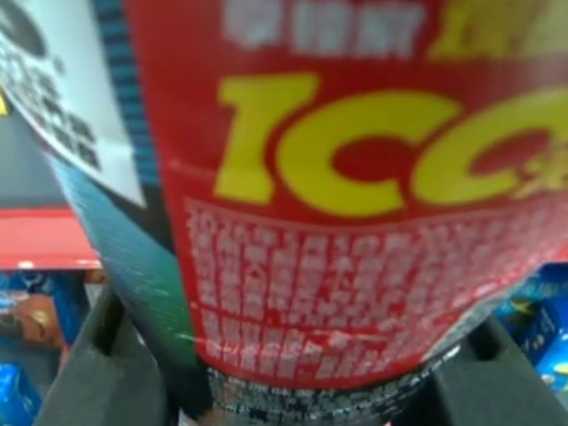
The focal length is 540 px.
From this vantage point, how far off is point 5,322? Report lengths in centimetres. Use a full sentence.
Relative to the camera, point 5,322 sits at a depth of 64.3 cm.
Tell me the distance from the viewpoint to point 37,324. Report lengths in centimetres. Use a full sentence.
The estimated depth of point 37,324 from the camera is 64.1 cm.
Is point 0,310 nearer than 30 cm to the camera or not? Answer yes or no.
no
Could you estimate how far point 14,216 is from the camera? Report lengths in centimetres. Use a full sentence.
Along the camera's viewing axis, point 14,216 is 32.8 cm out.
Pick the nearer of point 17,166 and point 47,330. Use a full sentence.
Comparing point 17,166 with point 47,330, the nearer to the camera is point 17,166.
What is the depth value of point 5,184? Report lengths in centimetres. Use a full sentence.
The camera depth at point 5,184 is 34.0 cm.
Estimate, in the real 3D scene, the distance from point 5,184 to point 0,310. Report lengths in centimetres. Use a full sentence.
The 3D distance between point 5,184 and point 0,310 comes to 35.9 cm.
